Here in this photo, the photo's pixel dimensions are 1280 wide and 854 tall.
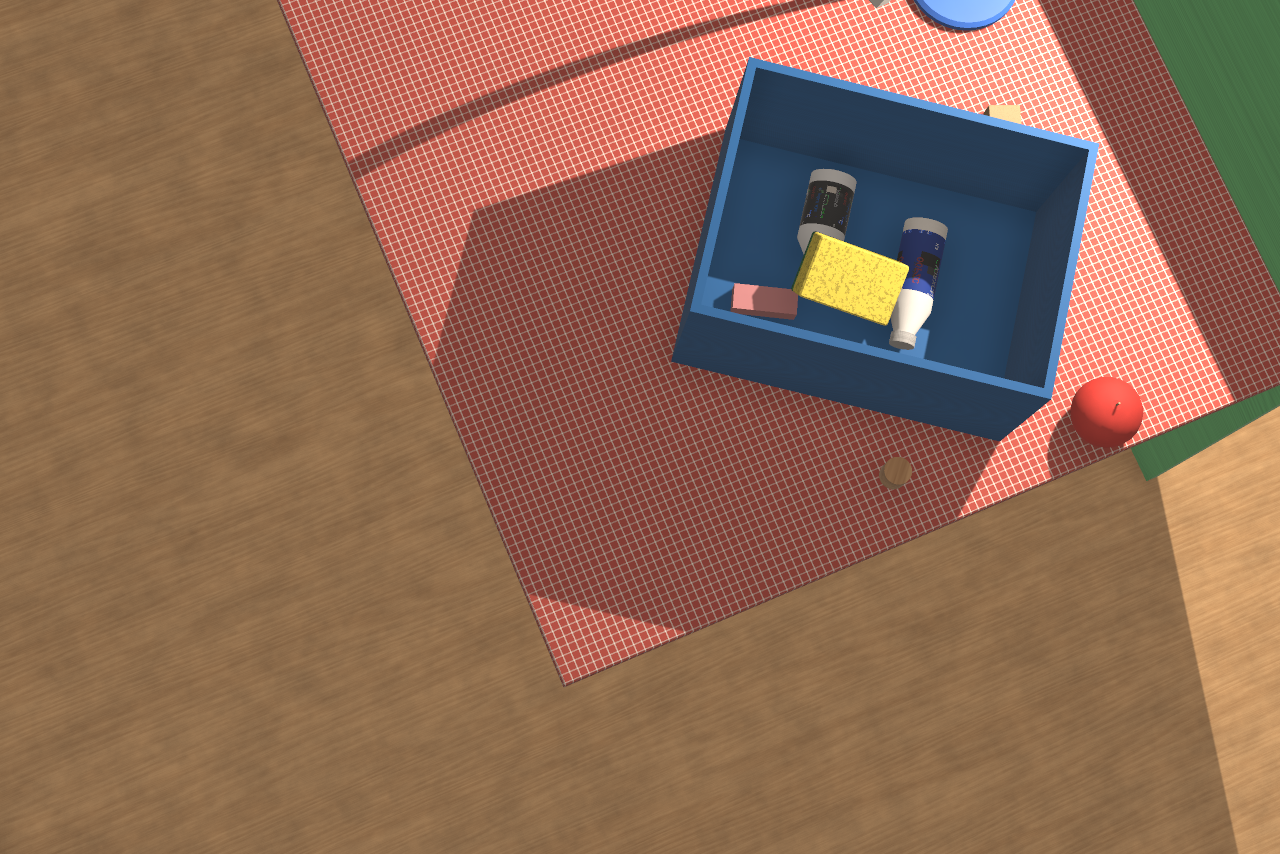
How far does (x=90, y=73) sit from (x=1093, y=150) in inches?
66.97

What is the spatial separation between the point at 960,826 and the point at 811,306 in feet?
3.392

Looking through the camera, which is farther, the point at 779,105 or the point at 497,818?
the point at 497,818

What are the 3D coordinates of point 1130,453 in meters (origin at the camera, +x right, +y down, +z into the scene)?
(0.780, 0.042, 3.181)

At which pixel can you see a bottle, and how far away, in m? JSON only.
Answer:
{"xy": [826, 205], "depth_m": 2.350}

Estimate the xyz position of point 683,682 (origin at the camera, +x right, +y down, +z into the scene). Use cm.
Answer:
(6.6, 38.9, 304.8)

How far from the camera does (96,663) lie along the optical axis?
298.7 centimetres

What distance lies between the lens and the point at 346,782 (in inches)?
117.23

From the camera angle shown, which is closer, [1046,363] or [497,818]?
[1046,363]

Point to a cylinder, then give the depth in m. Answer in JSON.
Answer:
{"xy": [895, 473], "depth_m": 2.315}

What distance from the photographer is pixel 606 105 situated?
7.929 feet

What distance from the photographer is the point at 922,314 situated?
7.686 feet

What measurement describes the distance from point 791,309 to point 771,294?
0.097 ft

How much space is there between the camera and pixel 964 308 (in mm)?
2394

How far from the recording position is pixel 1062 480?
3163mm

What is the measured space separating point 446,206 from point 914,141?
554 millimetres

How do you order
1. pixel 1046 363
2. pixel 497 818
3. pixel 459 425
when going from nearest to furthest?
pixel 1046 363 < pixel 459 425 < pixel 497 818

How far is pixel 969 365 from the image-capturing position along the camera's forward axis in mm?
2379

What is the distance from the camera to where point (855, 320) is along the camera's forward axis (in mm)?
2380
